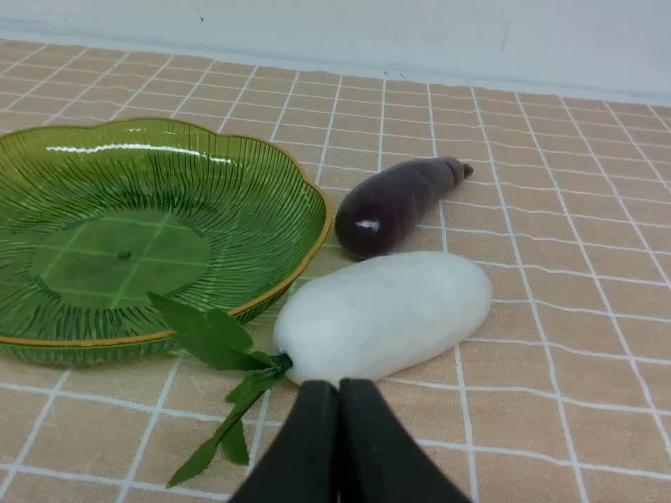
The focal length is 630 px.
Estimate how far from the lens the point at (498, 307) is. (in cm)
38.4 cm

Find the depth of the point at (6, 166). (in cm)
42.1 cm

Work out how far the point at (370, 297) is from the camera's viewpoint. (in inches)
11.5 in

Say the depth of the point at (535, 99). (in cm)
69.6 cm

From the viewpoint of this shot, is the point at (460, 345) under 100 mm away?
no

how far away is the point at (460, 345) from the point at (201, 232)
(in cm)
18.4 cm

